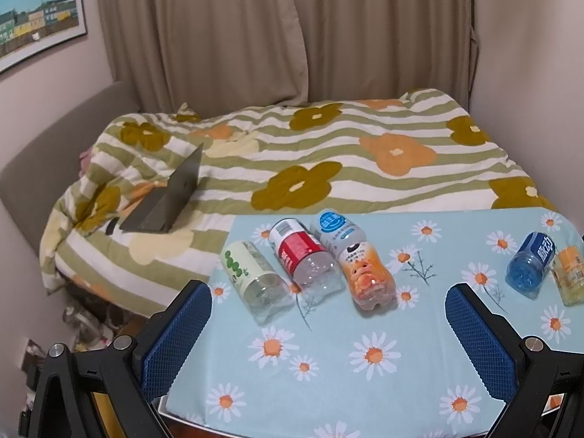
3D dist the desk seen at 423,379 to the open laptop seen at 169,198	30.9in
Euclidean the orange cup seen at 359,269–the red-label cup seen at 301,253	3.2in
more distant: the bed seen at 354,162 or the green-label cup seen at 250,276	the bed
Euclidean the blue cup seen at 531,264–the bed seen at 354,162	26.8in
